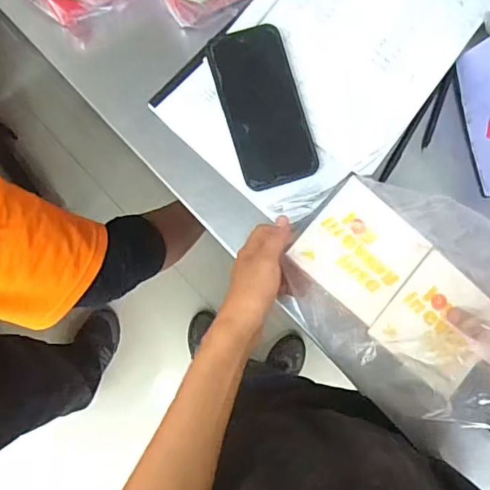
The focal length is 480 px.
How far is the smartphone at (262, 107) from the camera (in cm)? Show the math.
Edges: (238, 31), (286, 183)
Physical size across the line of sight ≈ 16.8 cm
Size in pixels = √((286 - 238)² + (183 - 31)²) = 159 px
Distance from the camera = focal length × physical size / size in pixels = 480 × 16.8 / 159 = 50.7 cm
